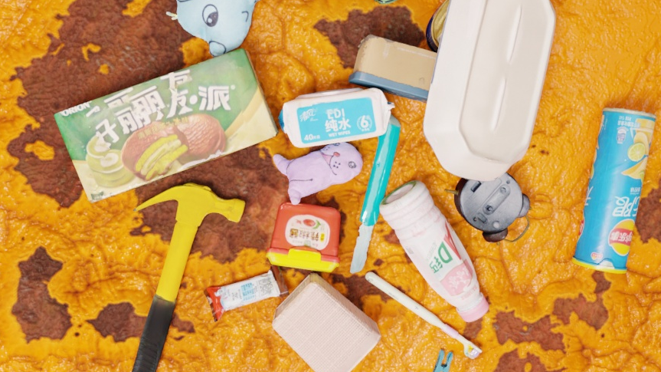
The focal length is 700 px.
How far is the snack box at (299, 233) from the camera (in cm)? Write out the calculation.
Edge pixels: (270, 242), (339, 241)
Real span parallel to the image plane ≈ 8.7 cm
Apparent span = √((339 − 270)² + (242 − 241)²) = 69 px
Distance = focal length × real span ÷ apparent span = 700 × 8.7 ÷ 69 = 88.3 cm
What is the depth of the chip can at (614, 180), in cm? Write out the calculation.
Edge pixels: (632, 110), (599, 270)
Real span parallel to the image plane ≈ 21.7 cm
Apparent span = √((632 − 599)² + (270 − 110)²) = 163 px
Distance = focal length × real span ÷ apparent span = 700 × 21.7 ÷ 163 = 93.2 cm
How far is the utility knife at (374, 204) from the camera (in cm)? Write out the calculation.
Edge pixels: (394, 117), (356, 272)
Real span parallel to the image plane ≈ 20.9 cm
Apparent span = √((394 − 356)² + (272 − 117)²) = 160 px
Distance = focal length × real span ÷ apparent span = 700 × 20.9 ÷ 160 = 91.4 cm
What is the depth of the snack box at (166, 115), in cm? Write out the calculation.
Edge pixels: (70, 158), (261, 88)
Real span parallel to the image plane ≈ 24.7 cm
Apparent span = √((261 − 70)² + (158 − 88)²) = 203 px
Distance = focal length × real span ÷ apparent span = 700 × 24.7 ÷ 203 = 85.2 cm
